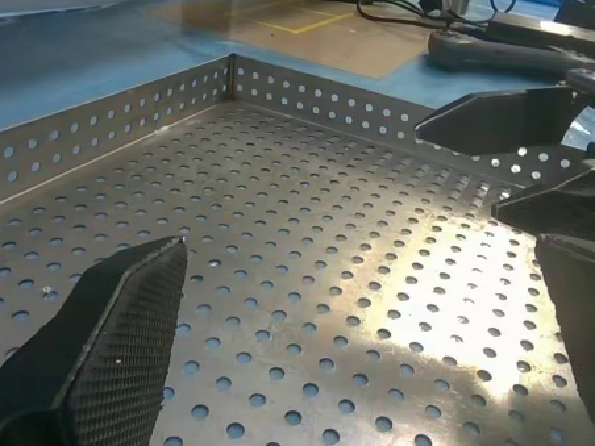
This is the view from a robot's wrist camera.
<question>Find out if the spot at pixel (300, 405) is farther than 10 cm from the camera</question>
<answer>Yes</answer>
<question>Which one is more in the foreground, the spot at pixel (174, 103) or the spot at pixel (99, 246)?</question>
<answer>spot at pixel (99, 246)</answer>
<question>I'd like the distance from the camera to the spot at pixel (140, 345). (Unit: centimeters) No need to be exact. Digits only.</question>
<answer>8</answer>
